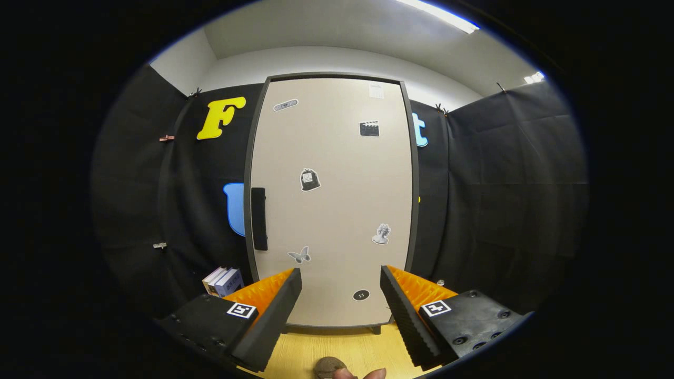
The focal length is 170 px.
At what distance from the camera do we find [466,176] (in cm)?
82.6

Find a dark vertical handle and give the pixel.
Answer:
[258,218]

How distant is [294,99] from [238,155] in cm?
50.8

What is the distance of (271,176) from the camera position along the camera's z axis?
357 millimetres

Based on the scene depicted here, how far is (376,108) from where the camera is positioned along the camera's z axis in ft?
1.21

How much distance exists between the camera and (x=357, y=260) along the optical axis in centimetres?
36.9

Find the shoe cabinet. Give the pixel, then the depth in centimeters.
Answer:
[333,199], 36.5 centimeters

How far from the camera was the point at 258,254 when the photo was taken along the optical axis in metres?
0.35

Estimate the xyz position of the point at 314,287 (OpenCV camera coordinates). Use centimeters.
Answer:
(-6.4, 25.3, 36.3)

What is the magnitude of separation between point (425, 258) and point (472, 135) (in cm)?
93.5

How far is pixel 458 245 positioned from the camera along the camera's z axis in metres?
0.84

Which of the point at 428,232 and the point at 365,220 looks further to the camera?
the point at 428,232

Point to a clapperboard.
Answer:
(369, 128)

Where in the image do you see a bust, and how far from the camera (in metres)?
[382, 233], 0.372 metres

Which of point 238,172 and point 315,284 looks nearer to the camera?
point 315,284

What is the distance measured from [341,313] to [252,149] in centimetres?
53.8

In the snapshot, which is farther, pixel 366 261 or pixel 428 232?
pixel 428 232

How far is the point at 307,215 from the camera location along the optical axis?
1.185ft

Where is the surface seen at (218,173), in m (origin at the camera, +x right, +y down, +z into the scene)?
(-0.588, -0.124, 0.677)

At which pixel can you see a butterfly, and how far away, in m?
[300, 256], 0.361 m

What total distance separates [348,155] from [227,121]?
77.9cm

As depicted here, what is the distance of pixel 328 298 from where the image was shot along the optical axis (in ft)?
1.20
